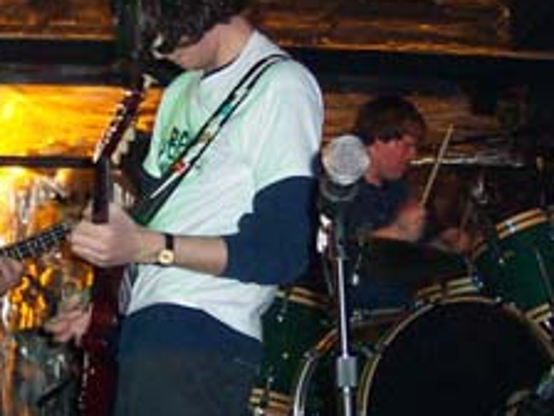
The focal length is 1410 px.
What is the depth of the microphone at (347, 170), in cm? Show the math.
Opposite edges: (344, 134), (344, 204)
Real size across the line of sight ≈ 8.1 cm
Apparent size = 204 - 134 = 70 px
Distance = focal length × real size / apparent size = 1410 × 8.1 / 70 = 163.2 cm
